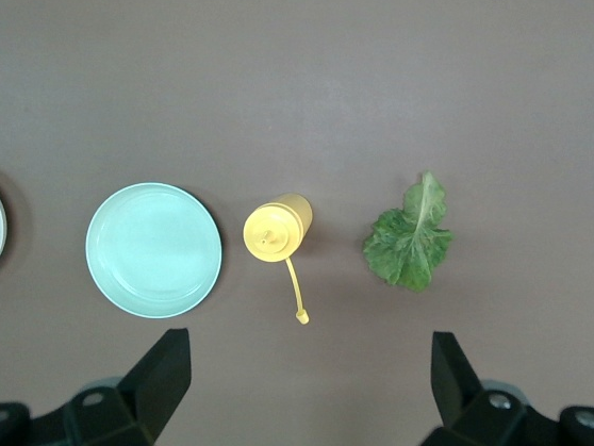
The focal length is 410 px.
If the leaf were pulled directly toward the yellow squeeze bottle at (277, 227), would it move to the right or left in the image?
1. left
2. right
1.
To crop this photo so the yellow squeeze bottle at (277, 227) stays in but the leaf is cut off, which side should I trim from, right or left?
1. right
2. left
1.
